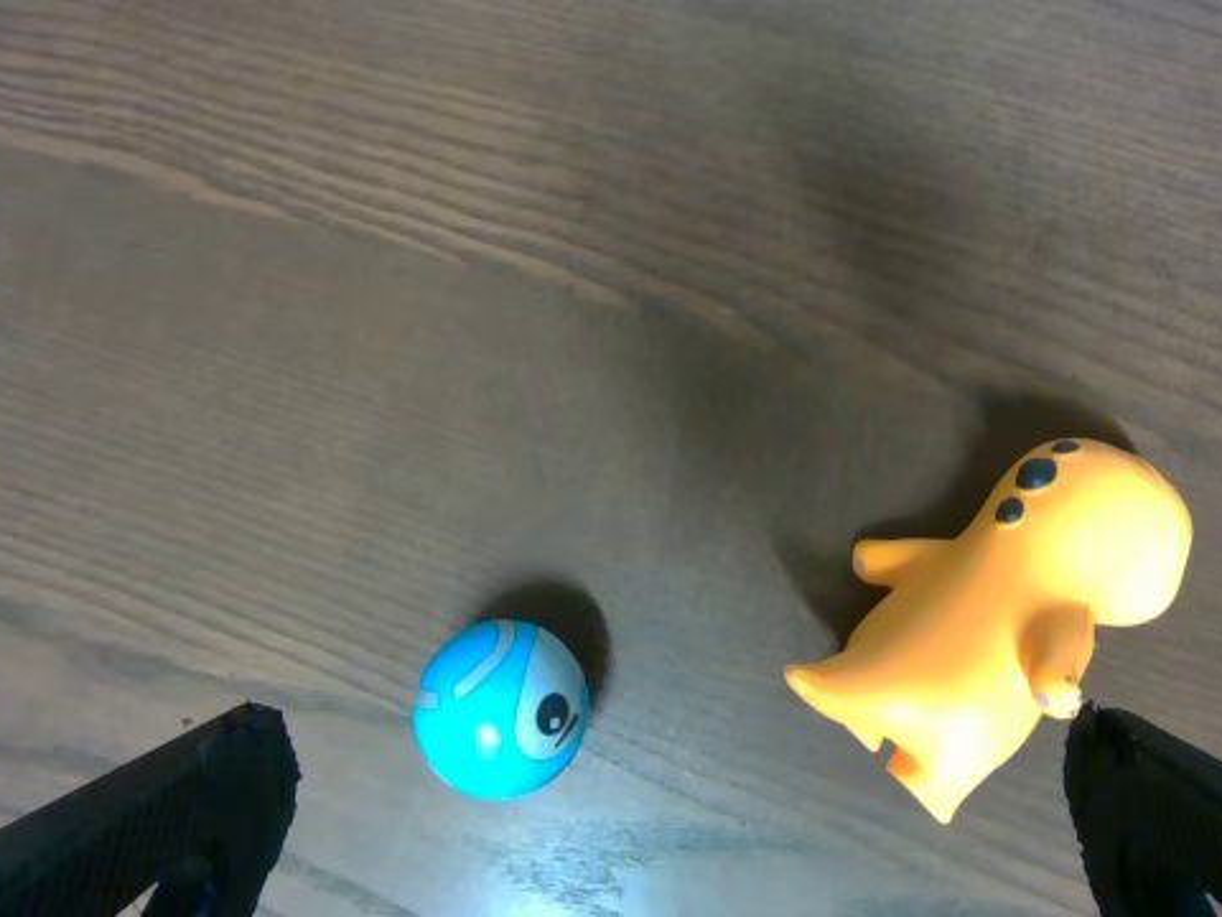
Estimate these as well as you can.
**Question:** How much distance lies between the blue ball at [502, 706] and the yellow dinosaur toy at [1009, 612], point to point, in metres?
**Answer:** 0.16

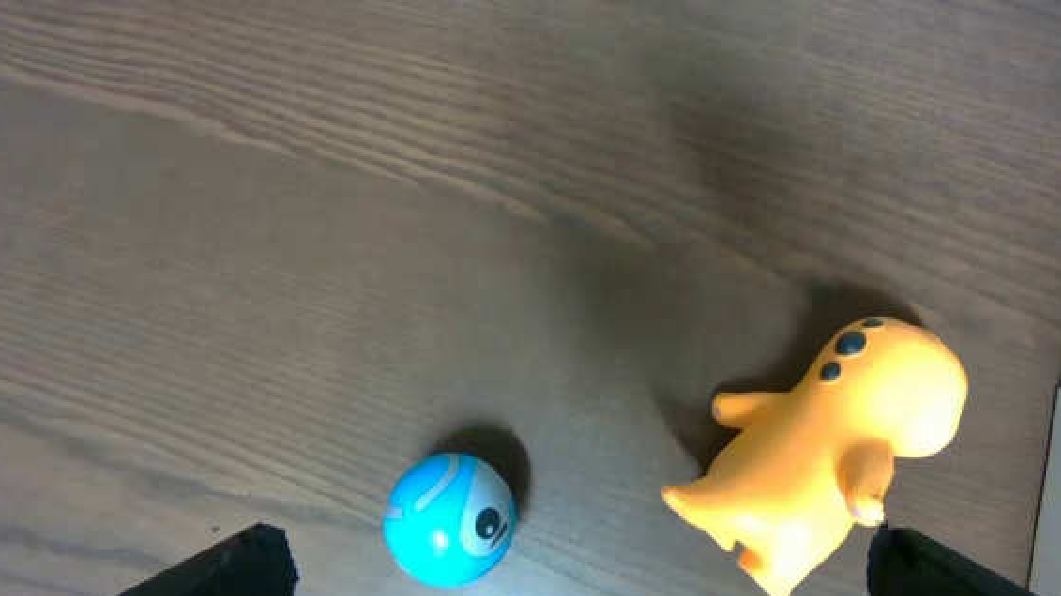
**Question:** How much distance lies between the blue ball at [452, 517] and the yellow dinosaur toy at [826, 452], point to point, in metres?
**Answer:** 0.16

